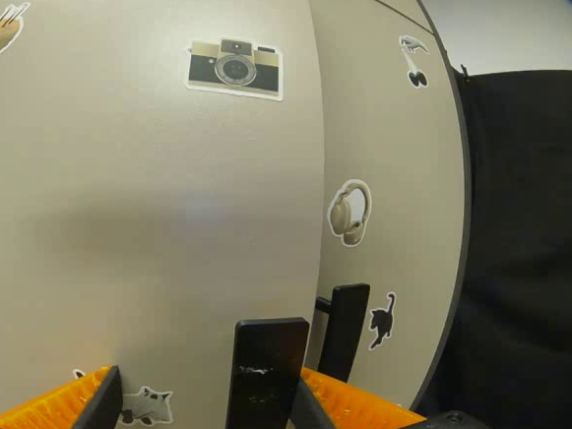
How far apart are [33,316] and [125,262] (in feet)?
0.18

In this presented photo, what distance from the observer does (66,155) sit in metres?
0.11

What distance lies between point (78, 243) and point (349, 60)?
23.5cm

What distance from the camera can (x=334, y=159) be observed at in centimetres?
20.6

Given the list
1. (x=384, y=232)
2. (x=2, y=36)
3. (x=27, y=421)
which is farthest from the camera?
(x=384, y=232)

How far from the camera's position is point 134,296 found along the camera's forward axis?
0.387 ft

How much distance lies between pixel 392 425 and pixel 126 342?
118 mm

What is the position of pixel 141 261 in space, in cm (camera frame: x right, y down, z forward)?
(-6.0, 2.2, 11.9)

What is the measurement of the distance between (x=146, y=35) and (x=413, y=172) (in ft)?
0.73

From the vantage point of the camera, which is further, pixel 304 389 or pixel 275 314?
pixel 275 314

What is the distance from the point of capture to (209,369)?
131 mm

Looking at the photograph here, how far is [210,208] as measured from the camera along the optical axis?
0.431ft

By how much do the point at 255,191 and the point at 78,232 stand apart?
0.08 metres

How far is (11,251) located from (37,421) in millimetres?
83

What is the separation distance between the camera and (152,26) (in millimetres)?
120

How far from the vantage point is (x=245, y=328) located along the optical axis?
0.392 ft

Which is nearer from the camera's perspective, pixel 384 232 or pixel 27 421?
pixel 27 421

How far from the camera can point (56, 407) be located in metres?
0.07

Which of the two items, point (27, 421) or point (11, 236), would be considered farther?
point (11, 236)

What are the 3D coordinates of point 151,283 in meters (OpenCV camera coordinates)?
(-0.056, 0.034, 0.121)

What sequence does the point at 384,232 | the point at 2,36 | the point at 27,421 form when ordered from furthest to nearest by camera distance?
the point at 384,232, the point at 2,36, the point at 27,421

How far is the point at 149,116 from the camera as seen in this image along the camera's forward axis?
0.12m

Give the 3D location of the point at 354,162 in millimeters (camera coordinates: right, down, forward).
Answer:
(50, -41, 216)
